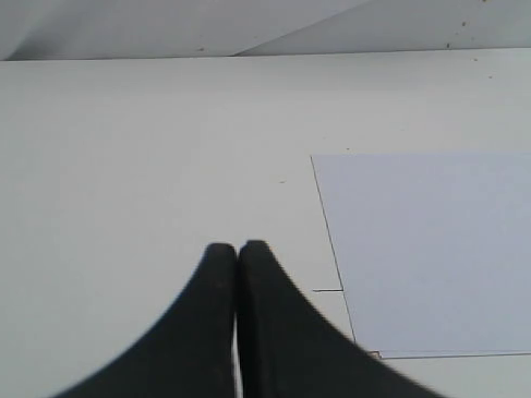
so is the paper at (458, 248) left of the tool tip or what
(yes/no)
no
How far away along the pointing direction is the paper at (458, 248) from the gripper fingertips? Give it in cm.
24.3
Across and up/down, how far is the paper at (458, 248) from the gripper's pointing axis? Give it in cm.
right by 16.2, down by 12.6
